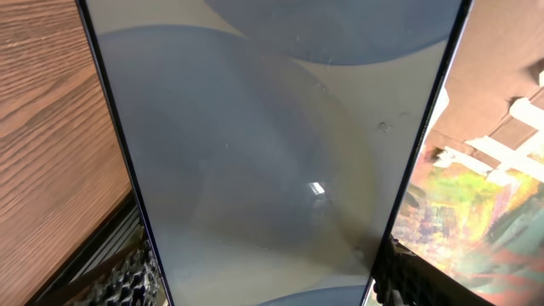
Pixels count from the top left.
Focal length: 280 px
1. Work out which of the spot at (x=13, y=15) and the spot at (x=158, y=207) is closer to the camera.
Between the spot at (x=13, y=15) and the spot at (x=158, y=207), the lens is nearest to the spot at (x=158, y=207).
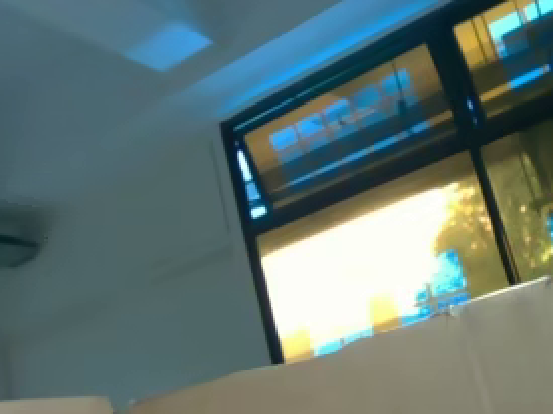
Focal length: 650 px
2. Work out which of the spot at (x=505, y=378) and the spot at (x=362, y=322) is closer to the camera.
Between the spot at (x=505, y=378) and the spot at (x=362, y=322), the lens is nearest to the spot at (x=505, y=378).
